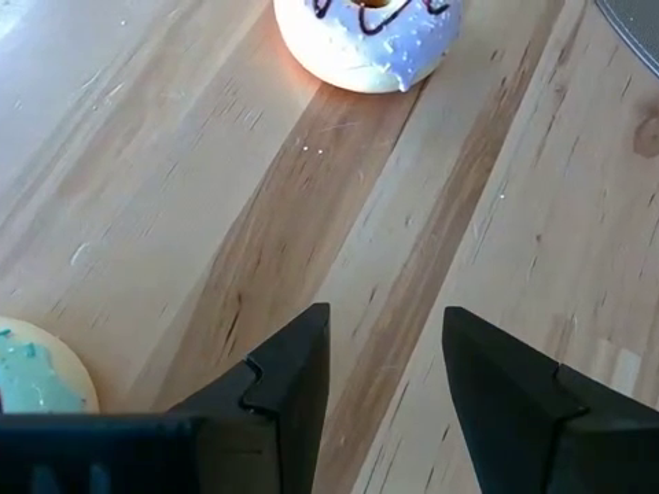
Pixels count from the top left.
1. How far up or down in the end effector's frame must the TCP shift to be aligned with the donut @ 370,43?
Up 7cm.
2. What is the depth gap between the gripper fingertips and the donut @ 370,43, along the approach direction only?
Roughly 11cm.
